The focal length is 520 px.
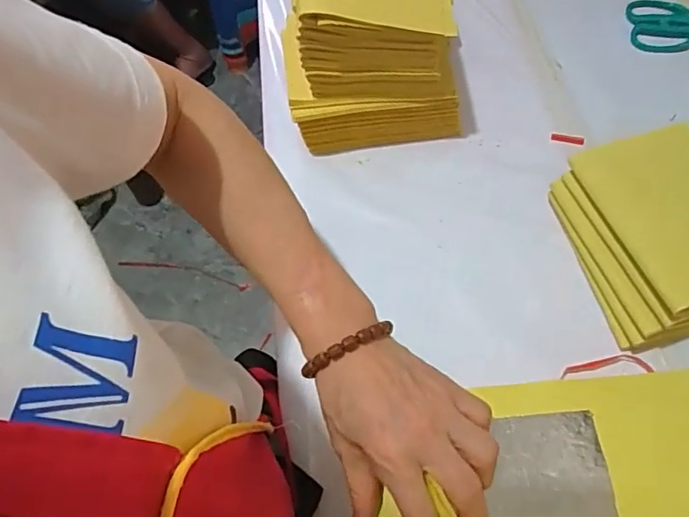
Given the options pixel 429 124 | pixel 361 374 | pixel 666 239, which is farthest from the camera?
pixel 429 124

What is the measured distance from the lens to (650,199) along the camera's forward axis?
41.5cm

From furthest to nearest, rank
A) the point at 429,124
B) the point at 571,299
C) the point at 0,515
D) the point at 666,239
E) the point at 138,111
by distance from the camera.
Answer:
the point at 429,124, the point at 571,299, the point at 666,239, the point at 138,111, the point at 0,515

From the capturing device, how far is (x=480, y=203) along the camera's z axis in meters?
0.51

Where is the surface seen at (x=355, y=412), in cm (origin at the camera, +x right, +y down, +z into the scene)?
(0.7, 8.4, 29.1)

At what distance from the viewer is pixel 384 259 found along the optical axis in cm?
50.2

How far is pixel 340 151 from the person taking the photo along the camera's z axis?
53.1 centimetres

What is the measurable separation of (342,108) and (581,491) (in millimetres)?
361

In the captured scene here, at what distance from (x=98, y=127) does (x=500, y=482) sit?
29.3 centimetres

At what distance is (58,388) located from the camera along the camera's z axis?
156mm

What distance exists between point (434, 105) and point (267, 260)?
0.26 meters

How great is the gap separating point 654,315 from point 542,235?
0.13 metres

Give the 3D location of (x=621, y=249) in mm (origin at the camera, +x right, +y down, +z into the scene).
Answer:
(229, -7, 417)

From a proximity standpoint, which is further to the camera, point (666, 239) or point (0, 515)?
point (666, 239)

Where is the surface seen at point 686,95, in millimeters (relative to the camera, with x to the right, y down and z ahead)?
(384, -183, 552)

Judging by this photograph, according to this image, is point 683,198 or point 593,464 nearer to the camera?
point 593,464

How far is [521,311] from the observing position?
1.549ft

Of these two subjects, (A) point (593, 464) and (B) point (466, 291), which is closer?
(A) point (593, 464)

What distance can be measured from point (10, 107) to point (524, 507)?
329 millimetres

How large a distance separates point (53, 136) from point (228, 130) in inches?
5.47

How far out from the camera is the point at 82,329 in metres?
0.17

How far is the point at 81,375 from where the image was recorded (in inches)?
6.39

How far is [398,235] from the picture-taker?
0.50 metres
